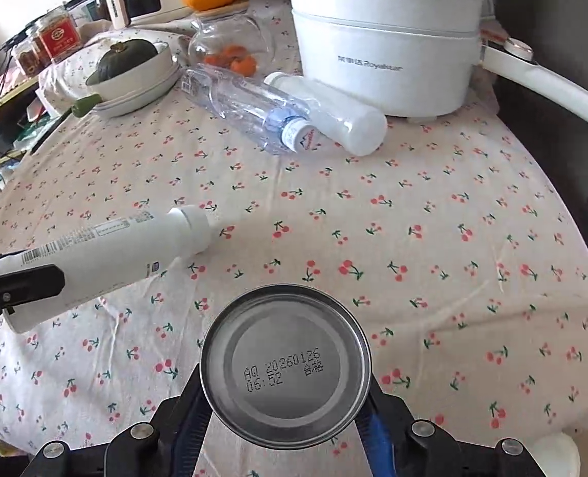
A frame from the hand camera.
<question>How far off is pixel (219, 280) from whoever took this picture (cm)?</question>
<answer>22.8 cm</answer>
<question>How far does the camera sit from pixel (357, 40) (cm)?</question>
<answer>25.6 cm</answer>
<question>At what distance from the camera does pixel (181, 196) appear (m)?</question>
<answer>0.289 m</answer>
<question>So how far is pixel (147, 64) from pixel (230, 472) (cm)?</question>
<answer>49.6 cm</answer>
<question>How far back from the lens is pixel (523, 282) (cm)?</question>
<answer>19.8 cm</answer>
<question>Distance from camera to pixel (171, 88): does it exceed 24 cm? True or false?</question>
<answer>True</answer>
